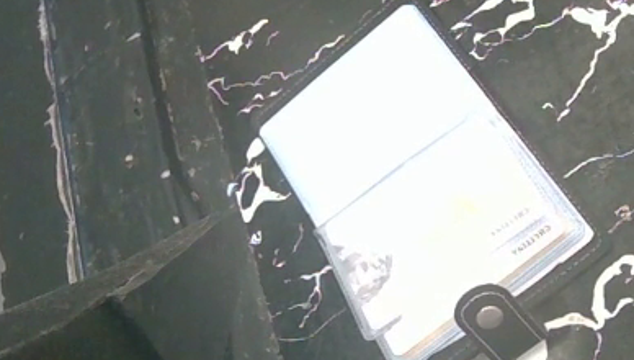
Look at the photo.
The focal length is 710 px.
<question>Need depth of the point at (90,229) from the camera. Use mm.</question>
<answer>Around 413 millimetres.</answer>
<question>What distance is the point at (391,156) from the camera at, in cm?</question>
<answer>Roughly 31.4 centimetres.</answer>
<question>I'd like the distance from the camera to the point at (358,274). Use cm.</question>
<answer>Roughly 30.6 centimetres from the viewpoint.</answer>
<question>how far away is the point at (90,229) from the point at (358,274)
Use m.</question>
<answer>That's roughly 0.175 metres.</answer>
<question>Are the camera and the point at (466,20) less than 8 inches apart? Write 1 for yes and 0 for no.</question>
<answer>0</answer>
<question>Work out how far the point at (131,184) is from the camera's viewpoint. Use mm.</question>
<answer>I'd say 408 millimetres.</answer>
